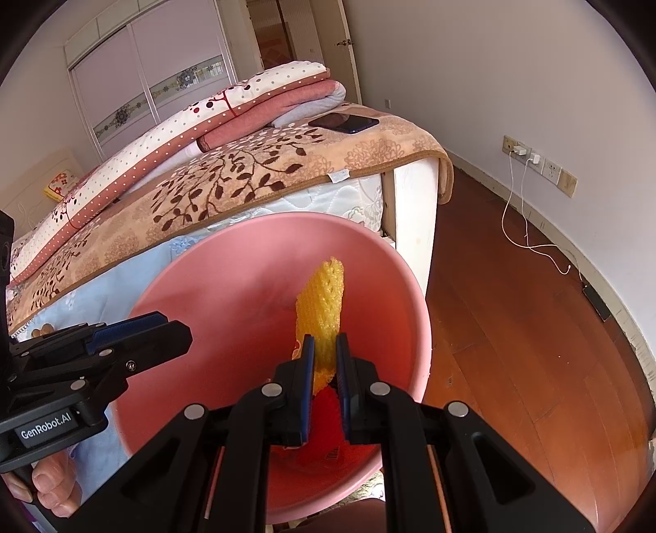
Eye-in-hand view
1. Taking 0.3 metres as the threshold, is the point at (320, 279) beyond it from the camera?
no
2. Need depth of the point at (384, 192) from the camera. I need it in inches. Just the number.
18.3
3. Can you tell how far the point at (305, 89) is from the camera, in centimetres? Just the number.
48.1
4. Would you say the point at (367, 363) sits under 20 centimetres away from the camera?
yes
